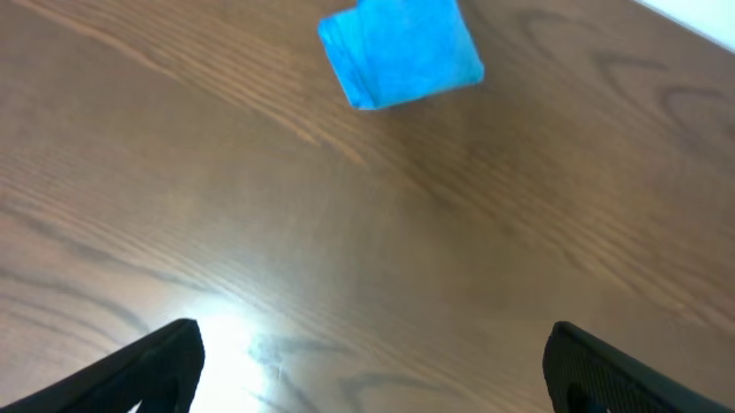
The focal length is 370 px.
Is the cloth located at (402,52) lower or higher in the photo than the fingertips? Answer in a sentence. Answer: The cloth located at (402,52) is higher in the photo.
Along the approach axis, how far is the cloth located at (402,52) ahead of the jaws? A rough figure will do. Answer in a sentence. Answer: The approach-axis offset between the TCP and the cloth is 0.33 m.
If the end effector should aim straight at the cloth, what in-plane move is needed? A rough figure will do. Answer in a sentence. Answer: Getting the TCP in line with the cloth takes 0.03 m right and 0.05 m up.
